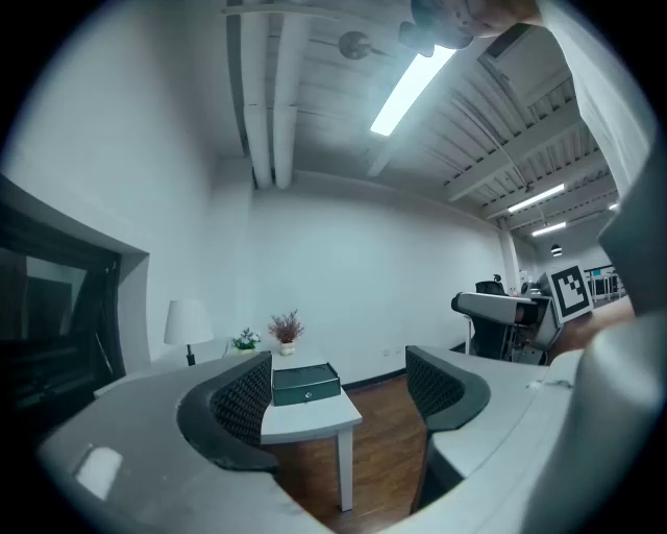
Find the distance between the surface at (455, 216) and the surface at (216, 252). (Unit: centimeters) Roughly 363.3 centimeters
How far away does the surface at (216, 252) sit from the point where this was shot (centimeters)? Roughly 118.4 centimeters
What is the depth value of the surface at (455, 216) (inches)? Roughly 96.3 inches
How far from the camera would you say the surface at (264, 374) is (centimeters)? Roughly 7.3 centimeters
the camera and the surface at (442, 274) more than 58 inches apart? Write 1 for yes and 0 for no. 1
